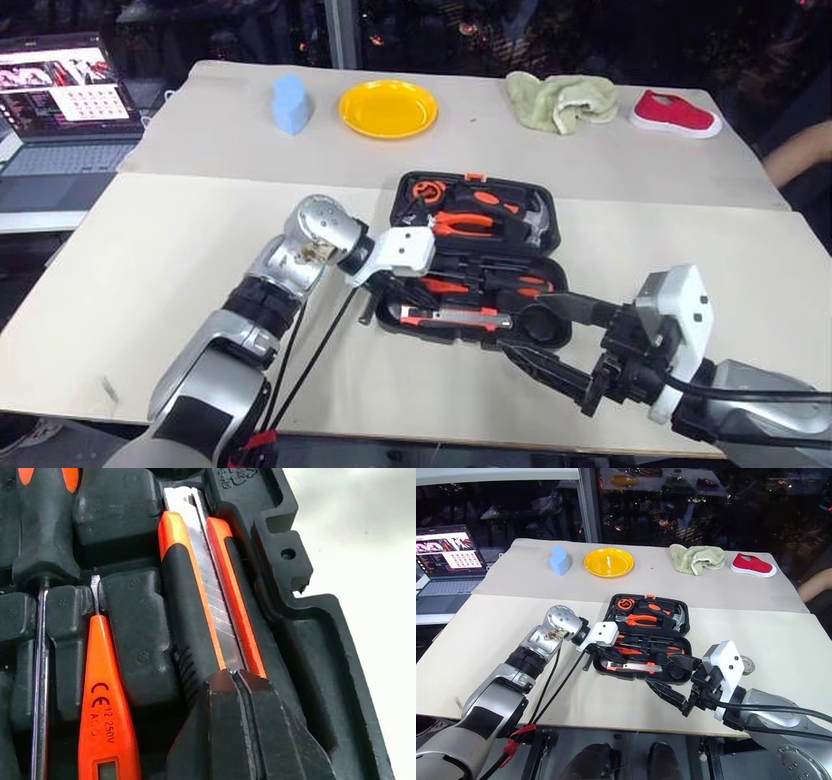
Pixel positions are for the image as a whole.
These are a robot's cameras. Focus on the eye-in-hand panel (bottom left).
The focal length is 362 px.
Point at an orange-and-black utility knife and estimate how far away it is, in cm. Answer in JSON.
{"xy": [203, 582], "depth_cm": 12.4}
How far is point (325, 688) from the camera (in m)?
0.108
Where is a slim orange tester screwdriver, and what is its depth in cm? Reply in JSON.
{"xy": [102, 743], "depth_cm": 10.4}
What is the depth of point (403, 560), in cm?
14.6
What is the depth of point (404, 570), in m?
0.144
